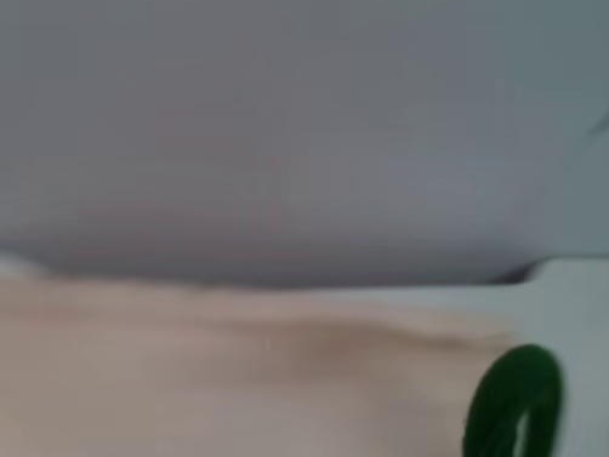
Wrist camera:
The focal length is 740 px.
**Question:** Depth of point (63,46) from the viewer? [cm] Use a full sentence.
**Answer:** The camera is separated from point (63,46) by 34.5 centimeters.

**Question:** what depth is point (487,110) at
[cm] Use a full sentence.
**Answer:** From where the picture was taken, point (487,110) is about 40.7 centimeters away.

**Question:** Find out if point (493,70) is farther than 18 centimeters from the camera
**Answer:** Yes

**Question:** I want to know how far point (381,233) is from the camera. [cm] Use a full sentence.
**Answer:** The camera is separated from point (381,233) by 47.6 centimeters.

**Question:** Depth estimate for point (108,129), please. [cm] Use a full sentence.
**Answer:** Point (108,129) lies at roughly 38.1 centimeters from the camera.

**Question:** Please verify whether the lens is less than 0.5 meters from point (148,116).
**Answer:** Yes

